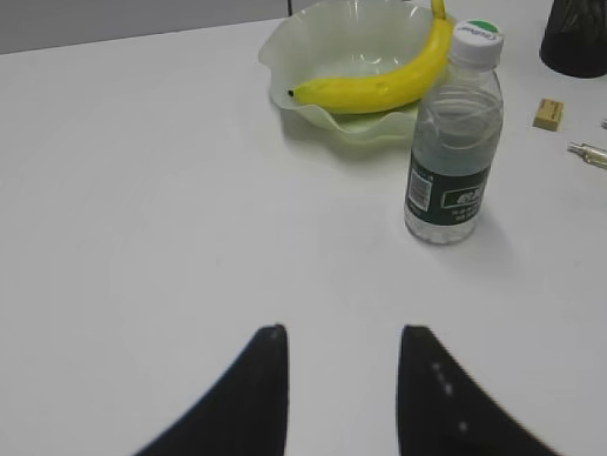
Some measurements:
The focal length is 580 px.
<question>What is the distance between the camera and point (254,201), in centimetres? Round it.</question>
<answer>Approximately 49 cm</answer>
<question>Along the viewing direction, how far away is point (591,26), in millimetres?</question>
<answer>Approximately 552 mm</answer>
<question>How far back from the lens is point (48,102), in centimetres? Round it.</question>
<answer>Approximately 60 cm</answer>
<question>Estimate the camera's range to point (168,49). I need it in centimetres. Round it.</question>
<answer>Approximately 66 cm</answer>
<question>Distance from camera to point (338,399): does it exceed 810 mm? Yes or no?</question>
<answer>No</answer>
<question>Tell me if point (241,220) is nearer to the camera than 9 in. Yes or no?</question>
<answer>No</answer>
